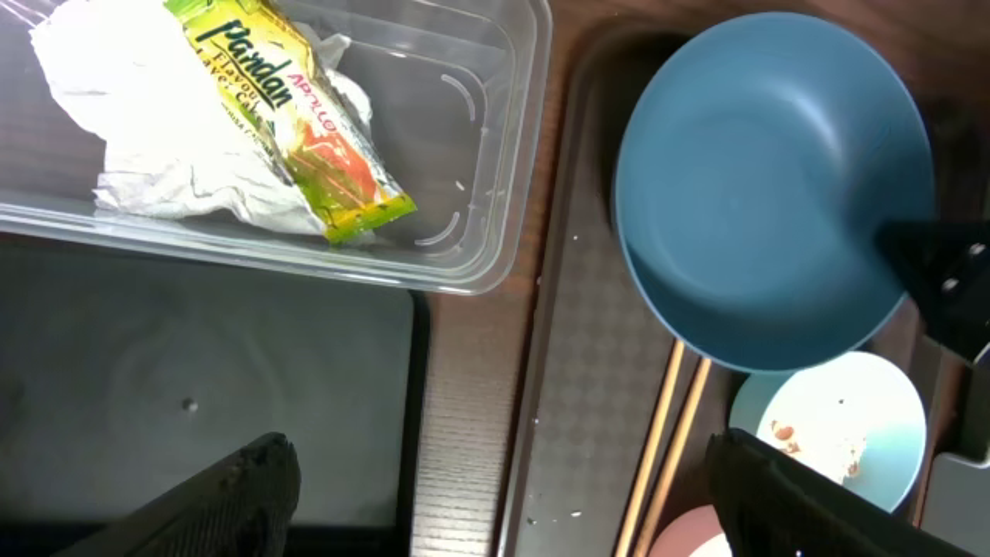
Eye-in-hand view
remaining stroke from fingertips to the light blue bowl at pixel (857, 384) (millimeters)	193
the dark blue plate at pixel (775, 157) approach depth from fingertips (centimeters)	26.0
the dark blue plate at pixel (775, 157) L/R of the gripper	right
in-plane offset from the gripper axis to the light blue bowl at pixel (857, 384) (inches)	9.3 right; 5.3 down
